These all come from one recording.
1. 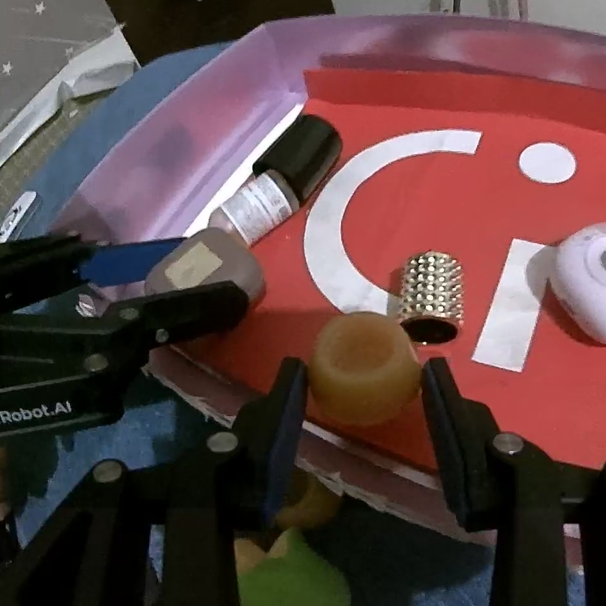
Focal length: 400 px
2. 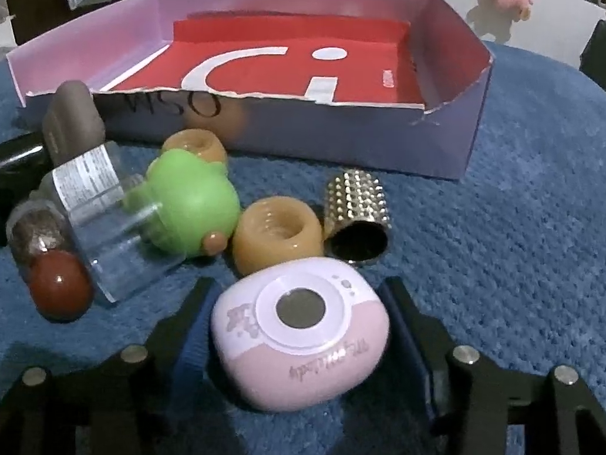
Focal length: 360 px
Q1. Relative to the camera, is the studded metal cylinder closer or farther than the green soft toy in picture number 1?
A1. farther

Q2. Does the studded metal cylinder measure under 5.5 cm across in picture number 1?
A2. yes

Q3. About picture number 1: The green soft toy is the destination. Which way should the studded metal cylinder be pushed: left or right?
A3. left

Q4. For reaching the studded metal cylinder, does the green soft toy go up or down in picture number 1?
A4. up

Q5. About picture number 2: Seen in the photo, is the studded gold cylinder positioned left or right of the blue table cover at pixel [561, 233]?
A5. left

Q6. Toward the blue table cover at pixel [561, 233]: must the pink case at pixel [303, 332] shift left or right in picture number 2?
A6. right

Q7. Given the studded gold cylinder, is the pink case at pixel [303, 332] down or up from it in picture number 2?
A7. down

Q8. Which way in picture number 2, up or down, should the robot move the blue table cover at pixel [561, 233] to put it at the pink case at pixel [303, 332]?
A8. down

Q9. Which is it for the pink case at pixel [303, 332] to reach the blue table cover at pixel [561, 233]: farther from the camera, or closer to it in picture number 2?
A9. farther

